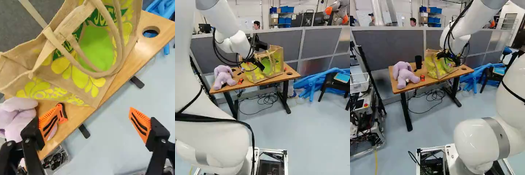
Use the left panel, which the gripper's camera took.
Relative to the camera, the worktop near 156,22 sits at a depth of 43.9 cm.
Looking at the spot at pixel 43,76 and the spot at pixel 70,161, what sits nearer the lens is the spot at pixel 43,76.
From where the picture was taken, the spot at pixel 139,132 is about 13.4 cm away.
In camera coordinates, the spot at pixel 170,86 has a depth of 88.0 cm.
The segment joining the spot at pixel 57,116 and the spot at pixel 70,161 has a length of 116.6 cm.
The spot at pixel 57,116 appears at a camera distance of 17.2 cm.
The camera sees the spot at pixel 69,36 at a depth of 23.6 cm.
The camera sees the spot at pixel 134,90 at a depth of 100.4 cm.
